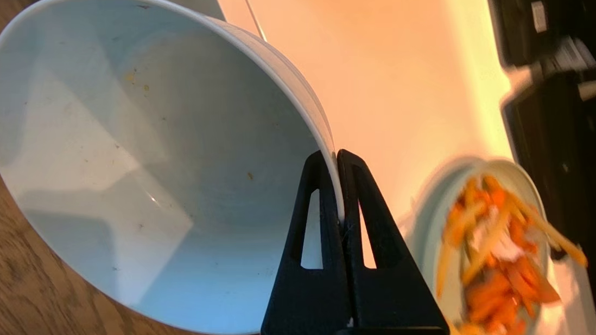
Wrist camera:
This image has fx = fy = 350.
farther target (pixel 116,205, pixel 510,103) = pixel 510,103
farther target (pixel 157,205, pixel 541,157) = pixel 541,157
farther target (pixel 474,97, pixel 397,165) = pixel 474,97
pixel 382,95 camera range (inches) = 12
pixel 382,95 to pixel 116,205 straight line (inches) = 9
